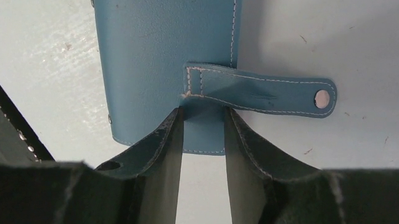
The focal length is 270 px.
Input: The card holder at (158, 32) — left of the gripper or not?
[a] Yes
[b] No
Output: a
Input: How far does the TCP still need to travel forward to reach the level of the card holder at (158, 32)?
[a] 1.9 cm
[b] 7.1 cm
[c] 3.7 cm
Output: a
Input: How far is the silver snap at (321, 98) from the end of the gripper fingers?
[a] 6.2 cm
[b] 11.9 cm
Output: a
